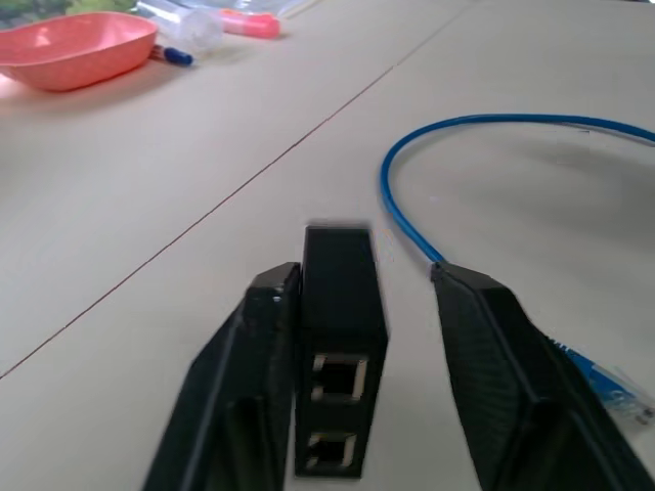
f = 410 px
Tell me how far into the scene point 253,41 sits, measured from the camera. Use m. 0.461 meters.
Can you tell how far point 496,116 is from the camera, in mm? 304 millimeters.
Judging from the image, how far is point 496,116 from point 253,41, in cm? 29.9 centimeters.
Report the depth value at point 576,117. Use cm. 29.9 centimeters.
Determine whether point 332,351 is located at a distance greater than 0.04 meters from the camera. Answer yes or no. Yes.
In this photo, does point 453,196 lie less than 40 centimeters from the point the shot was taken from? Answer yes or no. Yes.
